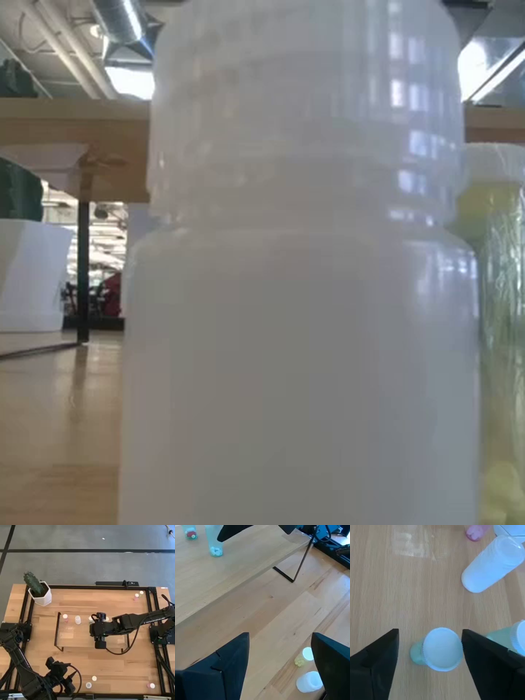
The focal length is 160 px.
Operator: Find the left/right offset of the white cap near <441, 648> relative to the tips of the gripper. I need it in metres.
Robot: Right 0.005 m
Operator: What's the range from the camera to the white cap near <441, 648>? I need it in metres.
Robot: 0.095 m
